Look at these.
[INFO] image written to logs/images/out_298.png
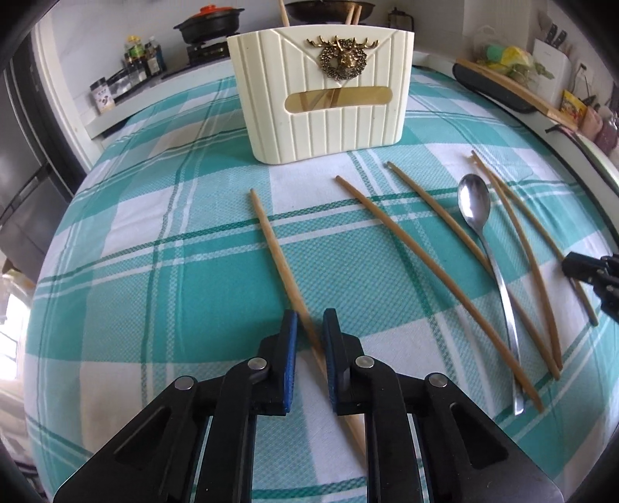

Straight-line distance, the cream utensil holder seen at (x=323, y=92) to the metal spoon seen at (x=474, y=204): 14.9 cm.
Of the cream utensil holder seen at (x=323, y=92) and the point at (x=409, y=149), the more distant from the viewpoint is the point at (x=409, y=149).
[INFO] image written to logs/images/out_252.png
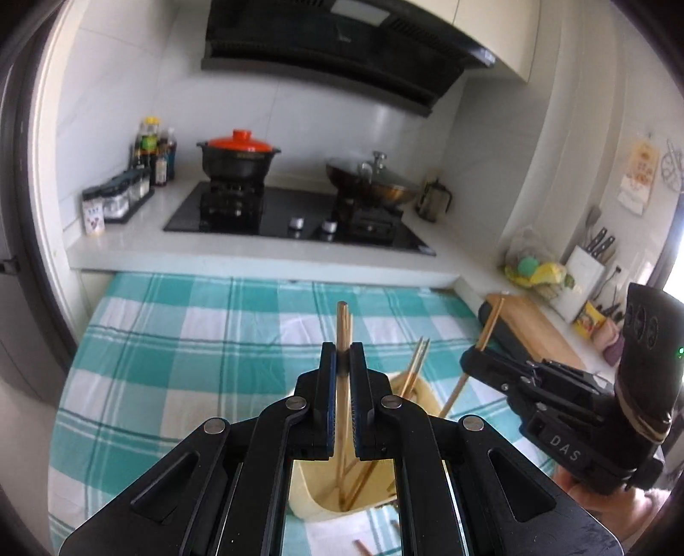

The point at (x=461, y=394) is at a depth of 42.0 cm.
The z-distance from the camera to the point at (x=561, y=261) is 70.3 cm.
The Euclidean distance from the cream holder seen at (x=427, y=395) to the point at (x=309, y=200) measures 77.3 cm.
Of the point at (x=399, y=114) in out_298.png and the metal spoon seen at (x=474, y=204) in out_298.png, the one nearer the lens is the metal spoon seen at (x=474, y=204) in out_298.png.
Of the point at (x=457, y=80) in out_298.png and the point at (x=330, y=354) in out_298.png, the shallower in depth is the point at (x=330, y=354) in out_298.png.
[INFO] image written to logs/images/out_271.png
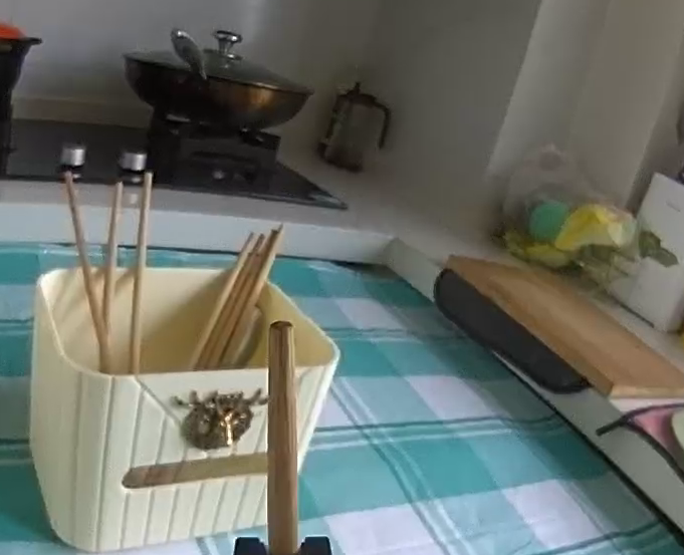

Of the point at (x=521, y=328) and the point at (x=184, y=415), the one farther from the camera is the point at (x=521, y=328).
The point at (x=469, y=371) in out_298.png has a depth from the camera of 9.9 cm.
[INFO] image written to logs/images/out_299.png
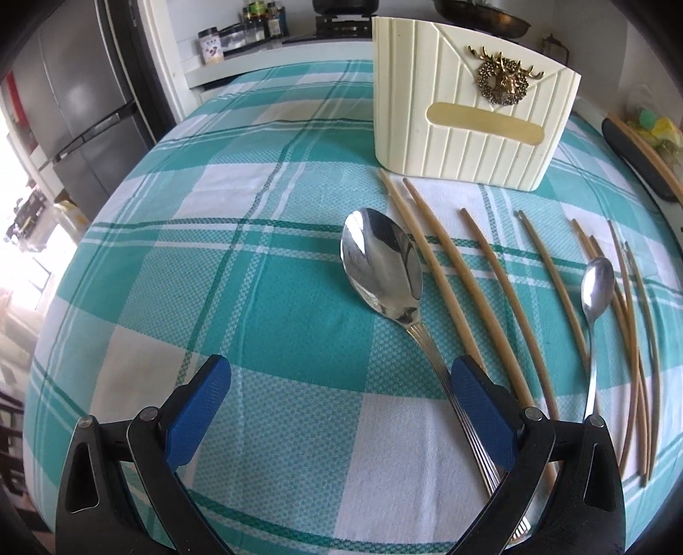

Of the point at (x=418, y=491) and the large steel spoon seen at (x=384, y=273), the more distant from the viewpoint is the large steel spoon seen at (x=384, y=273).
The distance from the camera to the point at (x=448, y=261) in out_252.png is 76.5 cm.
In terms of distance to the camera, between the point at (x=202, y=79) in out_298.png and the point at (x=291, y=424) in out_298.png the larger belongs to the point at (x=202, y=79) in out_298.png.
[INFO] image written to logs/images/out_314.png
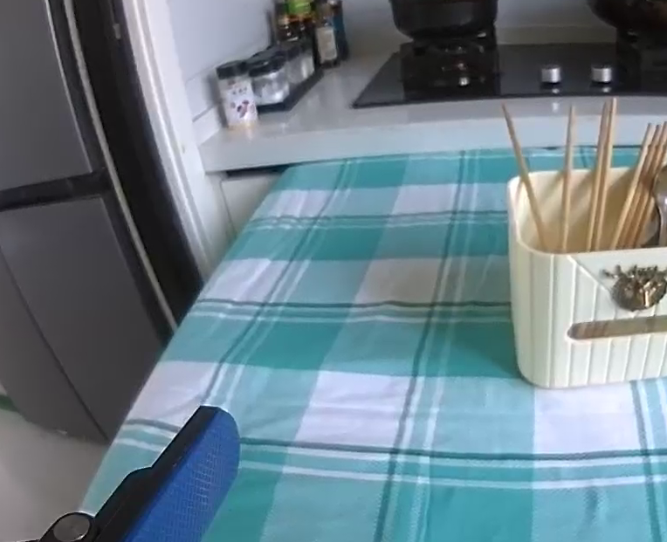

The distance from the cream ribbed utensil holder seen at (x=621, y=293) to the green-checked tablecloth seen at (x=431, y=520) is 19.6 cm.
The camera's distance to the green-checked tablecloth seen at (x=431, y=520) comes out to 31.7 cm.
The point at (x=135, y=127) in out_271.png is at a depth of 122.3 cm.
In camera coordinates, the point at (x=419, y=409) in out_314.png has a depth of 39.9 cm.
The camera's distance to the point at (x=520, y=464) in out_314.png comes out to 33.5 cm.
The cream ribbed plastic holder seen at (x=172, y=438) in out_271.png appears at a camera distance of 30.3 cm.
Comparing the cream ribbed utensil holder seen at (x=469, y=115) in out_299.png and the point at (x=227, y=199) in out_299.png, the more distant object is the point at (x=227, y=199) in out_299.png.
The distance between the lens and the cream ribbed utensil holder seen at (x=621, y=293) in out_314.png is 31.8 cm.
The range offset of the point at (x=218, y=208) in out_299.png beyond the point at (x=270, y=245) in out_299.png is 2.5 cm.
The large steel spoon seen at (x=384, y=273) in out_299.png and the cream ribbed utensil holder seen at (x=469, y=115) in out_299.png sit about 12.8 cm from each other.
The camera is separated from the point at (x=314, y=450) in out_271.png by 47.4 cm.
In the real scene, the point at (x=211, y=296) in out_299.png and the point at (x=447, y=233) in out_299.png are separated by 15.1 cm, point to point.
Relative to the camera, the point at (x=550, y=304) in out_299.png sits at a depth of 12.8 cm.
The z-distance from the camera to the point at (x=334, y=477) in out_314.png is 36.3 cm.
